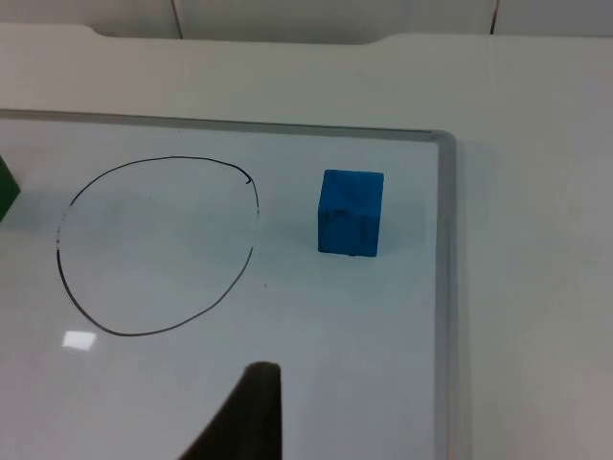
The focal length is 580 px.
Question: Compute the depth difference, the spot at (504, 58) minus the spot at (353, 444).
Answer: 28.7 centimeters

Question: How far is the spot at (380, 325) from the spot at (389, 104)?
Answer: 28.2 centimeters

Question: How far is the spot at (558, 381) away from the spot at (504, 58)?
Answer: 40.4 centimeters

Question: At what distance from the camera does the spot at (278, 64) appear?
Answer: 68.5 centimeters

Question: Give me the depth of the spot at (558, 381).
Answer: 39.9 centimeters

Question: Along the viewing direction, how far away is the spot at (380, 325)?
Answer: 43.3 centimeters

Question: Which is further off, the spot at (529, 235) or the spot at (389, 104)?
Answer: the spot at (389, 104)

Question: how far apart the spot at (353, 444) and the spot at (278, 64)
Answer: 46.4 centimeters

